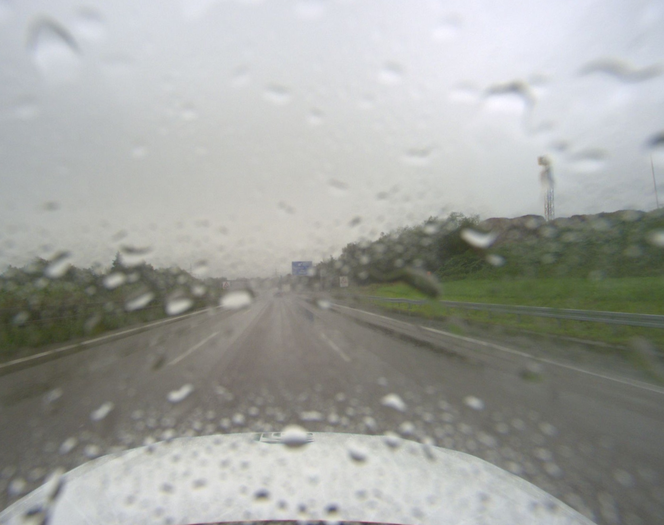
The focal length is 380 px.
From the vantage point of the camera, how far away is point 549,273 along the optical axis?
42097mm

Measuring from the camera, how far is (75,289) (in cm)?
1288

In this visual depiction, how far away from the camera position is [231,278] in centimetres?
6269

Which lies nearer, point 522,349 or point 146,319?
point 522,349

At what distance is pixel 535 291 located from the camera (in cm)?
2323

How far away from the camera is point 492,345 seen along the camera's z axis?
10.4 metres

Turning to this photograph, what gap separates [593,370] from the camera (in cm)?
729

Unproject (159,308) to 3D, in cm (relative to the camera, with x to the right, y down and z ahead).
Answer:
(-1038, 269, 2160)

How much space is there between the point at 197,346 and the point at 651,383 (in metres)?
9.12

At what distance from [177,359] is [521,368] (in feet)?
22.4

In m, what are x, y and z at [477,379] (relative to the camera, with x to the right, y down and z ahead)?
(2.23, 1.84, 6.38)

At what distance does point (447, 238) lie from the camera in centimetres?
6679

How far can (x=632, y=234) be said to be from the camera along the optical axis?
4169 cm

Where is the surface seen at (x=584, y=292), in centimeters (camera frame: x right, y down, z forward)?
(1163, 147, 2004)

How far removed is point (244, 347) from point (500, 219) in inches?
3018

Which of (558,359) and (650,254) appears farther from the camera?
(650,254)

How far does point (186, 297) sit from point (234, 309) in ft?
111

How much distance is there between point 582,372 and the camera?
7138mm

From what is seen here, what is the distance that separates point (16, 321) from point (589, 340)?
623 inches

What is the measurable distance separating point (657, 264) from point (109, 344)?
3755 centimetres

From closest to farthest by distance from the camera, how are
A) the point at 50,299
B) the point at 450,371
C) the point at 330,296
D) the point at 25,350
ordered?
the point at 450,371, the point at 25,350, the point at 50,299, the point at 330,296

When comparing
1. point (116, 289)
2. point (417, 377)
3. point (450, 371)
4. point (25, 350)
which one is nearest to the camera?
point (417, 377)

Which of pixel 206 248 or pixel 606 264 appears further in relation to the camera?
pixel 206 248
